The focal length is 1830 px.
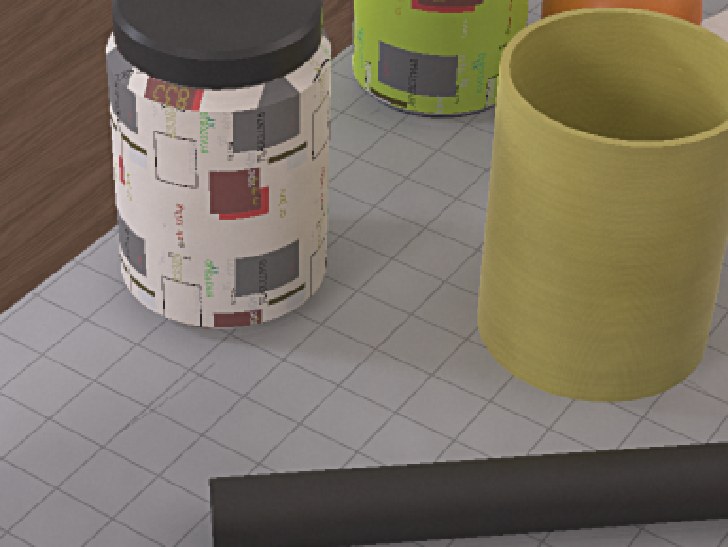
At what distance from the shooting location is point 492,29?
0.754 m

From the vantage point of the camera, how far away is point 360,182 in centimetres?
74.1

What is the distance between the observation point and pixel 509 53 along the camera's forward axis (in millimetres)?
615

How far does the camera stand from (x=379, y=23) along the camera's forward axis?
0.758 meters

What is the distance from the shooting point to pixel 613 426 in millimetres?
634

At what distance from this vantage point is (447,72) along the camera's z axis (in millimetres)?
760

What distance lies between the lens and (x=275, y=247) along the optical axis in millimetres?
644

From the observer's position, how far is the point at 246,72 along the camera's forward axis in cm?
59.8
